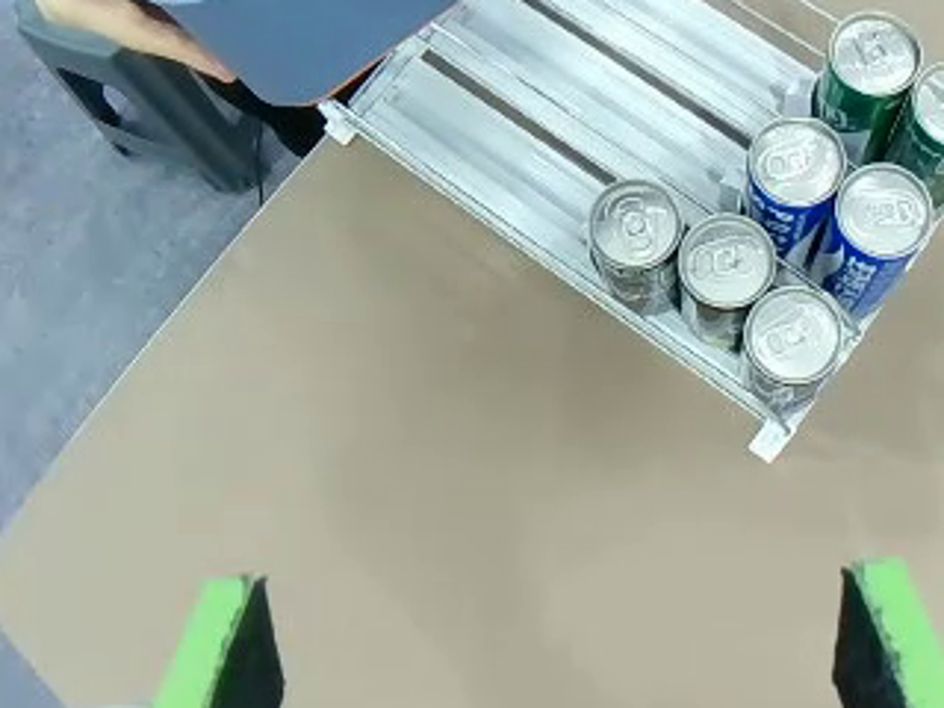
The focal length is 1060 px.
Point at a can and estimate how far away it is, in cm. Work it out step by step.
Pixel: (792, 234)
Edges: (764, 225), (819, 120)
Apparent size = √((819 − 764)² + (225 − 120)²) = 119 px
Actual size ≈ 6.3 cm
Distance from the camera = focal length × actual size / apparent size = 1060 × 6.3 / 119 = 56.1 cm
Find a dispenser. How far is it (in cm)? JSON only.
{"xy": [600, 45], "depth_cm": 73.0}
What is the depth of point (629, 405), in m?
0.663
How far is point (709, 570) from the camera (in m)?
0.630
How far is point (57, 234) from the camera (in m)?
1.733
